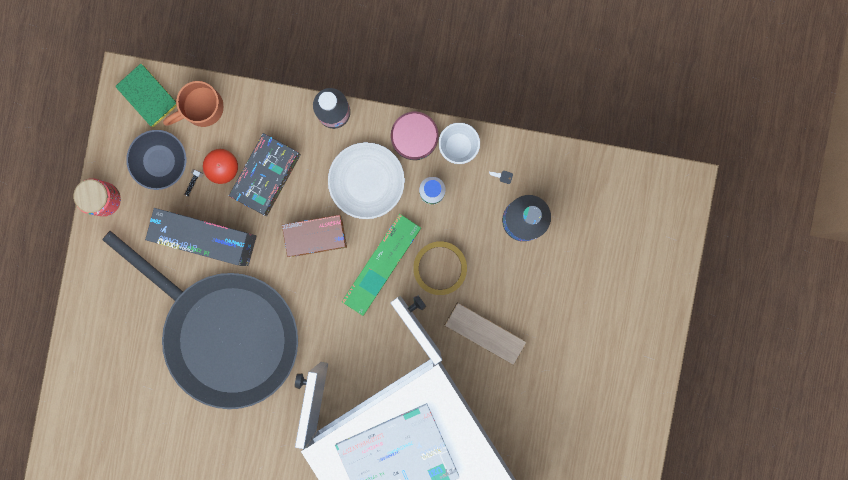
depth to the sponge at pixel 146,95: 356 cm.
the sponge at pixel 146,95–the bottle at pixel 432,190 distance: 55 cm.
the bowl at pixel 156,159 distance from viewpoint: 358 cm.
pixel 793,77 depth from viewpoint: 440 cm.
